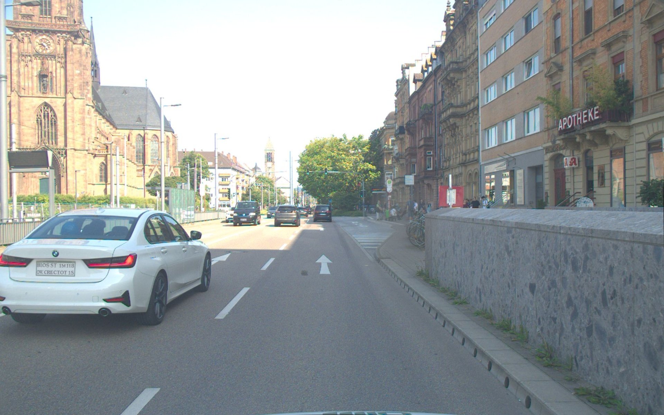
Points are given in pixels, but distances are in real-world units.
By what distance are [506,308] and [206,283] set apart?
6.10m

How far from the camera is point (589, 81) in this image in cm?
2454

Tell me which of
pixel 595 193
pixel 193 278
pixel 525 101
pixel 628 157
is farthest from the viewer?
pixel 525 101

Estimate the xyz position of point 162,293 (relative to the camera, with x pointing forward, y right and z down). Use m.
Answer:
(7.23, -2.26, 1.10)

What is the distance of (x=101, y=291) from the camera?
226 inches

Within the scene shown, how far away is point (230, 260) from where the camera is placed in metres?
15.8

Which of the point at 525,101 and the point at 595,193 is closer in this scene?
the point at 595,193

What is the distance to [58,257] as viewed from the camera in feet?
18.5

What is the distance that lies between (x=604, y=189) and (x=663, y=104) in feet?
18.4

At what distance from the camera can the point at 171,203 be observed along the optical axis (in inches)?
1625

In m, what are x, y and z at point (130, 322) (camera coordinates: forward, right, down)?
(6.06, -2.24, 1.23)

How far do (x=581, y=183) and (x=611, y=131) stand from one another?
4.95m

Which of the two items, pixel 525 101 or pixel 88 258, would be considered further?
pixel 525 101

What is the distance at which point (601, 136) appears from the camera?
25.7 metres

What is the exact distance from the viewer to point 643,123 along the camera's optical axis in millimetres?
22769

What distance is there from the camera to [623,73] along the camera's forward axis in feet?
81.6

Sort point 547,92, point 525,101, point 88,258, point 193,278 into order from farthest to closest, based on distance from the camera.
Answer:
point 525,101 > point 547,92 > point 193,278 > point 88,258

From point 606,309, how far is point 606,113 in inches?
876

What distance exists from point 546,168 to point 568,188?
290 centimetres

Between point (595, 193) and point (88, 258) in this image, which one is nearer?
point (88, 258)

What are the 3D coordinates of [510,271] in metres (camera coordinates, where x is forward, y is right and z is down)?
(6.59, 2.04, 0.76)

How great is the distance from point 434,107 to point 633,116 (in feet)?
132

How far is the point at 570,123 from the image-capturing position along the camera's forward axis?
89.3 ft
